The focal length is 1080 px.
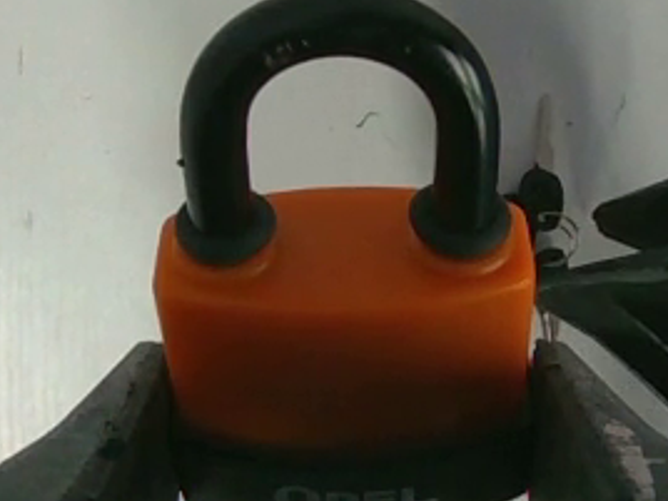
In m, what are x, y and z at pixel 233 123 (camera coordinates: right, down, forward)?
(-0.010, -0.013, 0.111)

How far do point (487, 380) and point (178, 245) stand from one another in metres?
0.039

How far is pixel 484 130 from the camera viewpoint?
111 millimetres

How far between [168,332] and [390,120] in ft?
0.862

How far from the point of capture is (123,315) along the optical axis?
0.323m

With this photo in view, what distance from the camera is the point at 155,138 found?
32.4 centimetres

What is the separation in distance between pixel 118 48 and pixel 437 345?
219mm

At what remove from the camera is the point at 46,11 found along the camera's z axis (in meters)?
0.301

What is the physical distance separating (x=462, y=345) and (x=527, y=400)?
0.045 feet

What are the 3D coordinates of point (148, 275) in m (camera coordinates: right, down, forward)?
(-0.055, 0.007, 0.326)

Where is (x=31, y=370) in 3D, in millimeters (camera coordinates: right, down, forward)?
(-85, 33, 306)

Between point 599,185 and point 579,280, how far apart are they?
77 millimetres

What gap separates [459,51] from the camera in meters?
0.107

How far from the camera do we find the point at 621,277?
368 millimetres

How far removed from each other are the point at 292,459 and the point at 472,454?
0.070ft

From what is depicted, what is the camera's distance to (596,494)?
9.4cm

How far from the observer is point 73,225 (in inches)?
12.25

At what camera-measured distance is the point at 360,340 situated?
12.0cm
